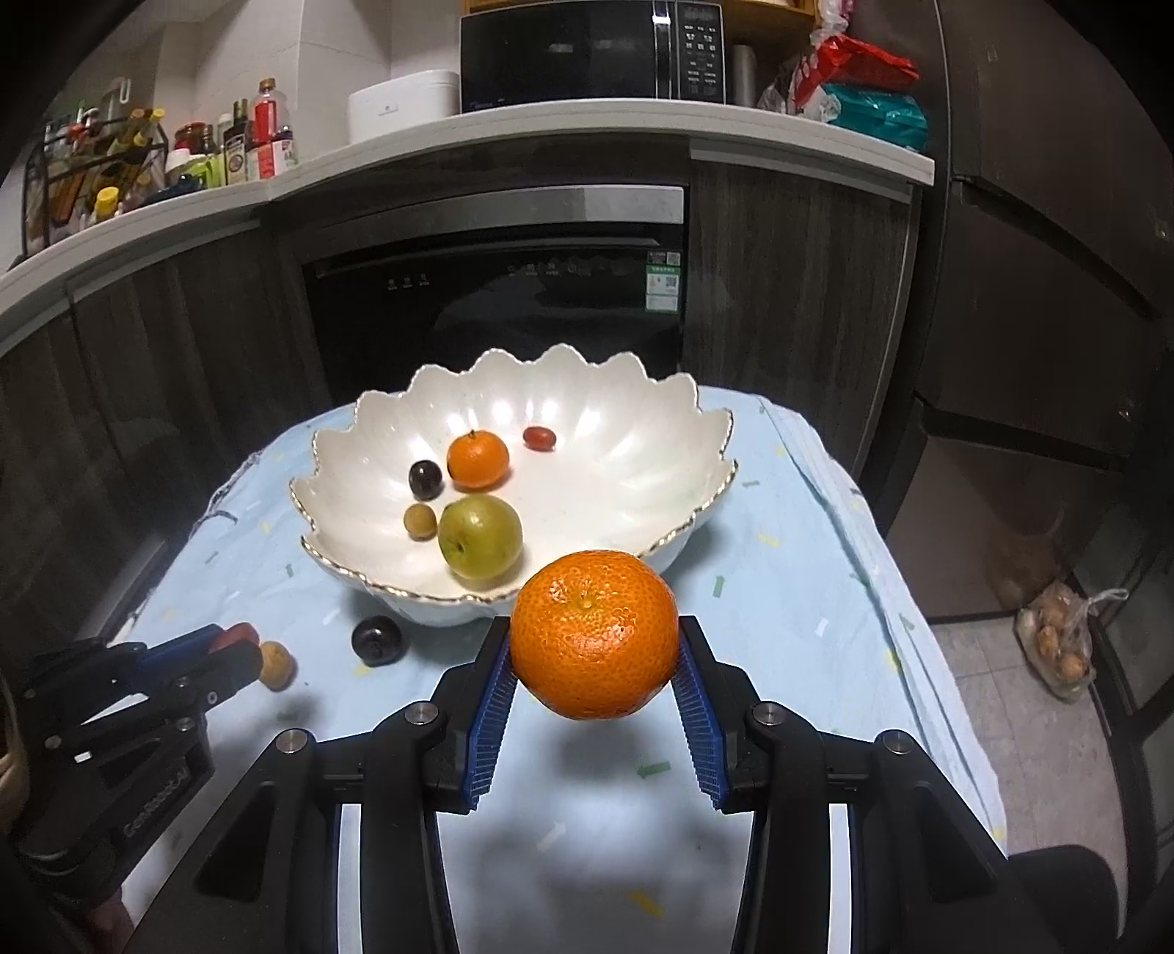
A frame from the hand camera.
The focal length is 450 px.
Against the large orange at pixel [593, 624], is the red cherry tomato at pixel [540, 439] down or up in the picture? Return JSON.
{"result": "up"}
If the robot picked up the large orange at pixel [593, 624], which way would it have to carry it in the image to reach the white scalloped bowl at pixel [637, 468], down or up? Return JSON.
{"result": "up"}
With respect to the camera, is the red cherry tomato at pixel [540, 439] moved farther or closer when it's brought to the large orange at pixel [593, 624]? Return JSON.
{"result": "closer"}
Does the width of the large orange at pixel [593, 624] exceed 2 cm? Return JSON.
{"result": true}
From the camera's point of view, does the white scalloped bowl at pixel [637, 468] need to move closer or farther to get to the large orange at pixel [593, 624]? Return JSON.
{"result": "closer"}
